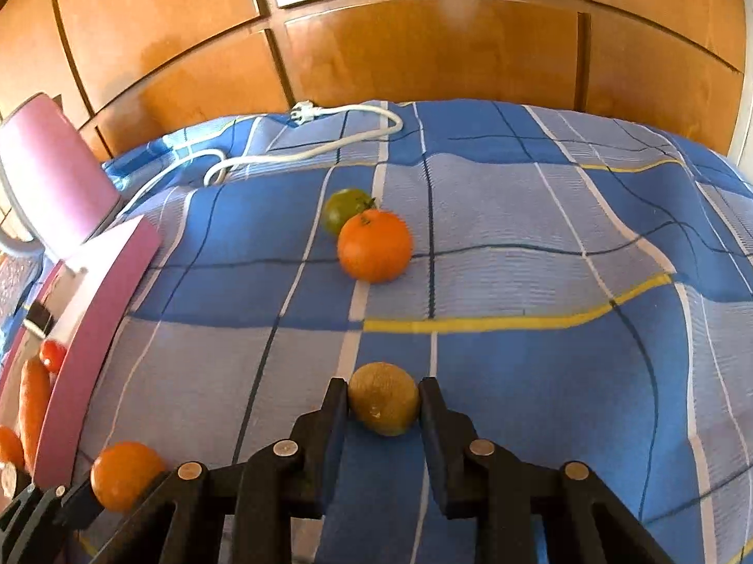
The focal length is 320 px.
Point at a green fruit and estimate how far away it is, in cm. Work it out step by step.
Pixel: (347, 203)
Edges: (323, 224), (364, 191)
Size in pixels = √((364 - 323)² + (224 - 191)²) = 53 px
Actual size ≈ 3.2 cm
Distance from the camera = focal length · actual size / size in pixels = 320 · 3.2 / 53 = 19.3 cm
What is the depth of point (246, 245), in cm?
20.6
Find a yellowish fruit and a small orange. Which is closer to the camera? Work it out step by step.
Yellowish fruit: at (384, 399), depth ≈ 10.8 cm
Small orange: at (376, 241), depth ≈ 15.2 cm
Comparison: 10.8 < 15.2
Answer: yellowish fruit
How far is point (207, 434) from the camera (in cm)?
12.3
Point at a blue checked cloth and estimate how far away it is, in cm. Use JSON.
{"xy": [597, 294], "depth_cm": 14.2}
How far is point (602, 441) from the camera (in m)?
0.094
